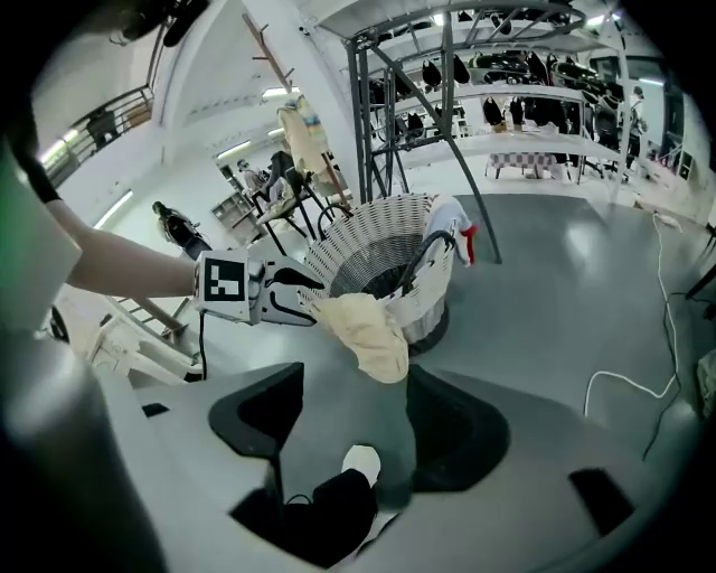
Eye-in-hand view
- How far from the camera would you say the white wicker laundry basket at (x=369, y=252) is?
- about 62.4 centimeters
- How distant is pixel (x=410, y=270) from the white wicker laundry basket at (x=369, y=252)?
- about 39.3 centimeters
- From the camera, how far is the cream knit garment at (x=364, y=330)?
- about 24.8 centimeters
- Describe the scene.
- A wide fisheye view shows a bright indoor workspace with a grey floor, metal frames and shelves in the background. In the middle, an arm with a gripper-like device and a square black-and-white marker reaches toward a woven basket with fabric hanging over its rim. A few people are visible further back, and a pale cable lies on the floor to the right.
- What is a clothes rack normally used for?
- It is normally used for hanging up clothes.
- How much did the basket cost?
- I can't tell the basket's price from the photo.
- Depth estimate for pixel (x=391, y=394), please.
- about 49.2 centimeters
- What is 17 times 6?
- 17 times 6 is 102.
